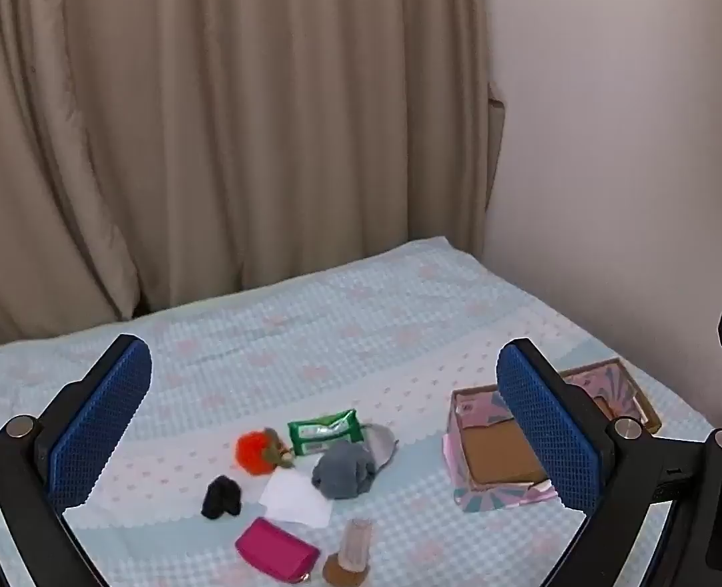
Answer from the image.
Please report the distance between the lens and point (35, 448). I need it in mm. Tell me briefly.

In camera coordinates, point (35, 448) has a depth of 60 millimeters.

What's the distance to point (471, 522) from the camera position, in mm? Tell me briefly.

The distance between the lens and point (471, 522) is 527 millimeters.

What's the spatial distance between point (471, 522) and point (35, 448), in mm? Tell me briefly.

Taking depth into account, point (471, 522) and point (35, 448) are 603 millimeters apart.

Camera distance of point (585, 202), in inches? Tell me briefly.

Point (585, 202) sits 34.9 inches from the camera.

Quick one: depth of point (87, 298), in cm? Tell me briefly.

The camera sees point (87, 298) at a depth of 86.8 centimeters.

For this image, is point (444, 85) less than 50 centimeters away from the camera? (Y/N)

N.

